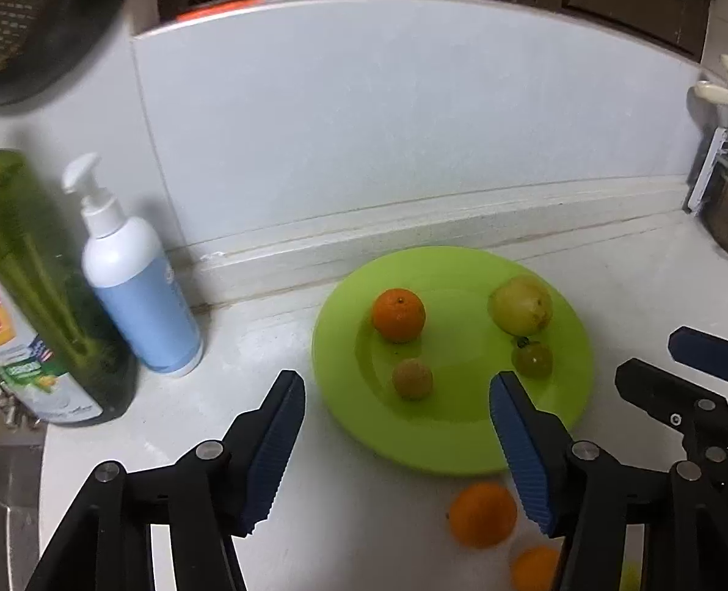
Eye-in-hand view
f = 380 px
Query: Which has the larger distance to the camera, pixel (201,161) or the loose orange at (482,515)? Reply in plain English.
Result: Looks like pixel (201,161).
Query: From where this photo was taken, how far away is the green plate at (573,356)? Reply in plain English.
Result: 261mm.
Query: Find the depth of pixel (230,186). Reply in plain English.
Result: About 285mm.
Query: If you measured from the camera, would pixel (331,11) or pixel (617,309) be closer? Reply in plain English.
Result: Pixel (331,11), I think.
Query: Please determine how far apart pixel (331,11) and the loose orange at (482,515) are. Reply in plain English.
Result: approx 333mm
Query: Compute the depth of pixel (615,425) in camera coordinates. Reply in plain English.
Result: Depth: 230mm.
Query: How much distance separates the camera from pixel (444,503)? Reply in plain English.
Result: 209mm.
